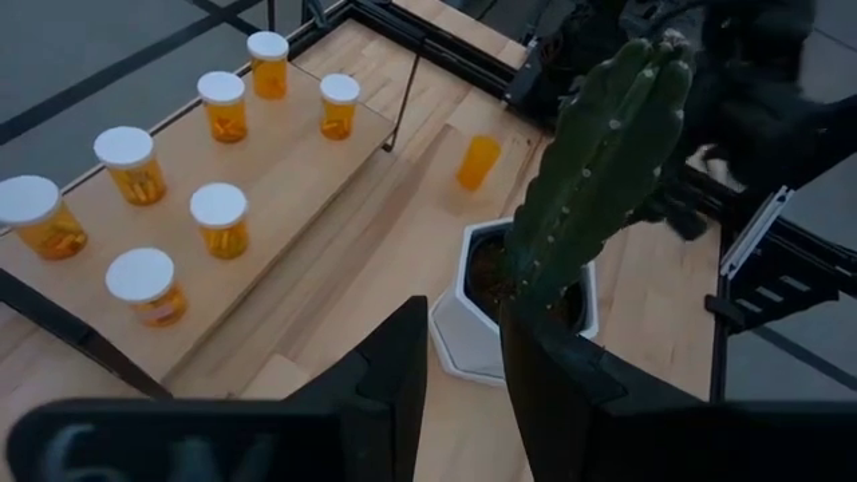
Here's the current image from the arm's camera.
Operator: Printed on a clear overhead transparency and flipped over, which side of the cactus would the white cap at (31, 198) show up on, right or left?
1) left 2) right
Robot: 2) right
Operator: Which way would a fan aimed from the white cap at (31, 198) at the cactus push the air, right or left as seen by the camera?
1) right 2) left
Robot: 1) right
